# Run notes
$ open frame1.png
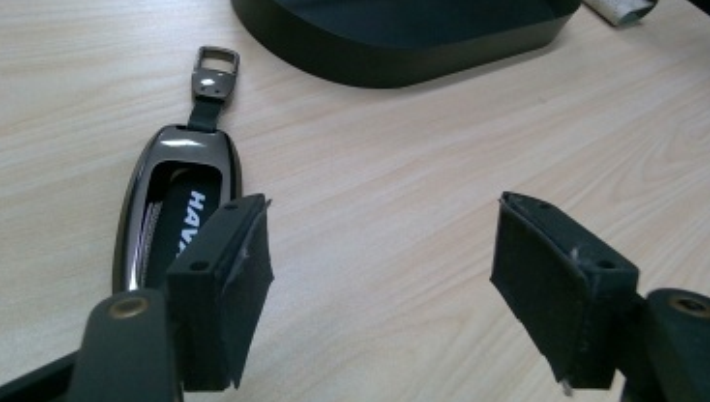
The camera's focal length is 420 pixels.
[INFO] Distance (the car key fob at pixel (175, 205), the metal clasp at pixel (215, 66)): 97 mm.
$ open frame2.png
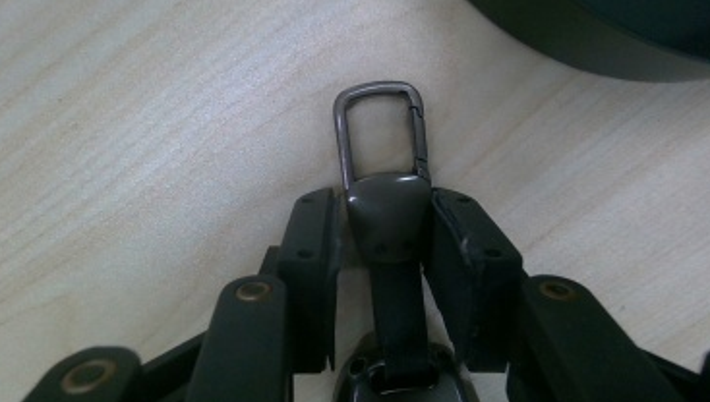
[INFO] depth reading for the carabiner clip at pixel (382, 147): 105 mm.
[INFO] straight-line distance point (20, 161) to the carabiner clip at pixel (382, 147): 91 mm.
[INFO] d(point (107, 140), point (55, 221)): 26 mm.
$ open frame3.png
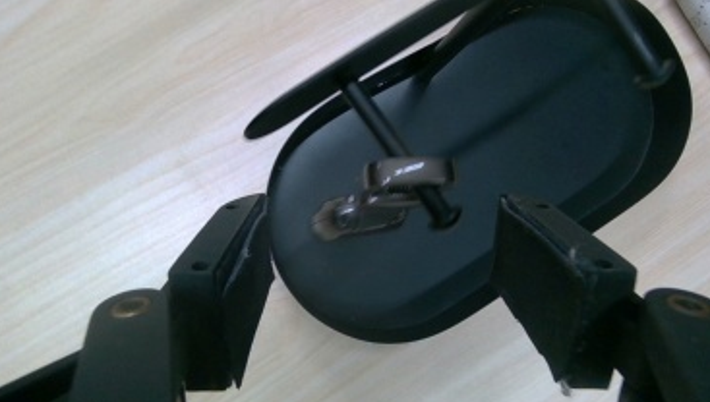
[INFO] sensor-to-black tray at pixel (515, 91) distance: 292 mm.
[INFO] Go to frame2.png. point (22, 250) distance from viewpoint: 107 mm.
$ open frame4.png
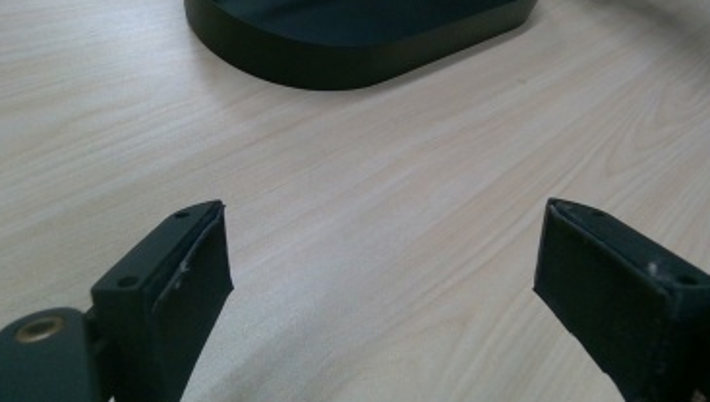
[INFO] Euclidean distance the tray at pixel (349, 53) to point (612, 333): 178 mm.
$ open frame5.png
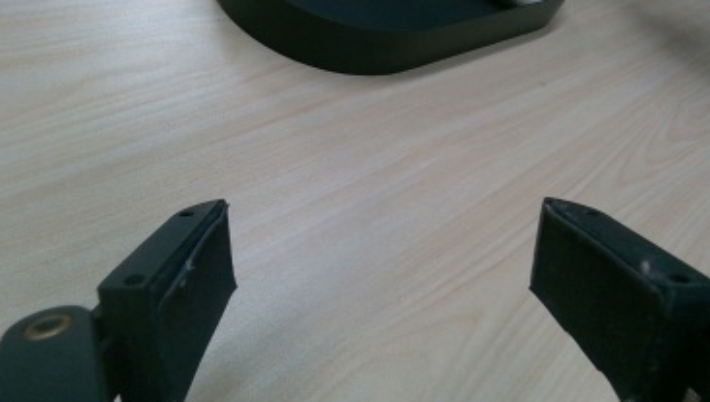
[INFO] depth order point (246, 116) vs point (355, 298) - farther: Point (246, 116).
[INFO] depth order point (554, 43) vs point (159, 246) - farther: Point (554, 43).
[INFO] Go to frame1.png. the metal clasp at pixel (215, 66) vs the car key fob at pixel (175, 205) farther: The metal clasp.
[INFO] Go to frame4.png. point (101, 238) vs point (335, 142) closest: Point (101, 238).
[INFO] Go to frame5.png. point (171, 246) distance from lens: 74 mm.
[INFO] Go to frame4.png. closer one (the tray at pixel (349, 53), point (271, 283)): Point (271, 283).
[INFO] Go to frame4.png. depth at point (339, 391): 145 mm.
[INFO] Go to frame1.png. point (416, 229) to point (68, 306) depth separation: 61 mm.
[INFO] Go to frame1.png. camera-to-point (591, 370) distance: 74 mm.
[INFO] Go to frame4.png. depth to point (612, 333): 77 mm.
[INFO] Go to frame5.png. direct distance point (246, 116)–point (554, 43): 250 mm.
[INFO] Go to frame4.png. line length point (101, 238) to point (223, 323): 58 mm.
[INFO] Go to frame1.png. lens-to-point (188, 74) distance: 208 mm.
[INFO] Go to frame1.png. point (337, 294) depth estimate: 169 mm.
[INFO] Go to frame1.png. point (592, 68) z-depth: 342 mm.
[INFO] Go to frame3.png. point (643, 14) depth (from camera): 281 mm.
